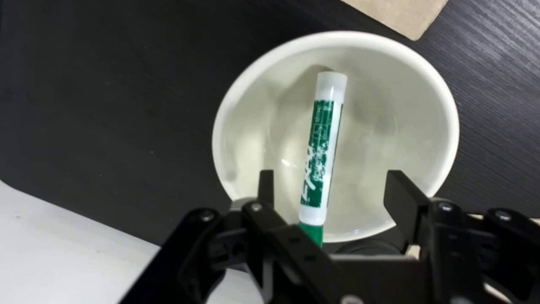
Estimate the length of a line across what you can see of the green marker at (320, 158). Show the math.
Actual size ≈ 1.7 cm
Opposite edges: (306, 156), (333, 160)
Size in pixels = √((333 - 306)² + (160 - 156)²) = 27 px
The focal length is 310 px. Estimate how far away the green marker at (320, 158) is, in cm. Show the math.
Depth = focal length × actual size / size in pixels = 310 × 1.7 / 27 = 19.5 cm
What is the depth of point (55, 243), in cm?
37.9
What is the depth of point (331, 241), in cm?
20.5
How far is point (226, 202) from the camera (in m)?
0.270
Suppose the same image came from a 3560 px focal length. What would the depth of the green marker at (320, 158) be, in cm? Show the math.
Depth = focal length × actual size / size in pixels = 3560 × 1.7 / 27 = 224.1 cm
